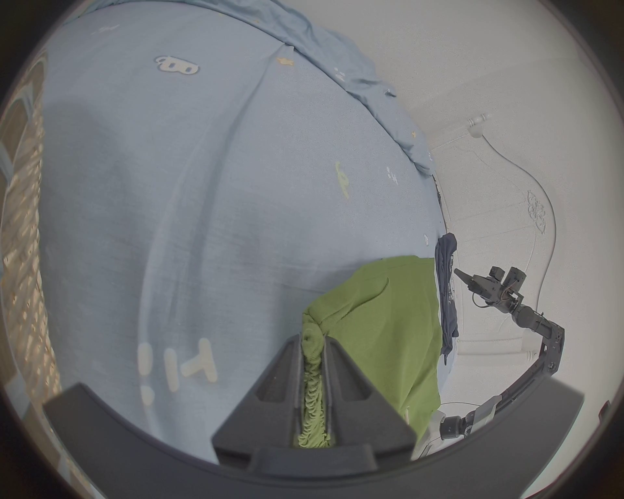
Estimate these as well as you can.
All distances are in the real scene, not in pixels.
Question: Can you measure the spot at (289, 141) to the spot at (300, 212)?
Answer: ~7.8cm

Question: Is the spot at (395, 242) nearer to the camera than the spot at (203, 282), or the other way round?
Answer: The spot at (203, 282)

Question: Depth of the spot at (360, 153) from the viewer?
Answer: ~25.1cm

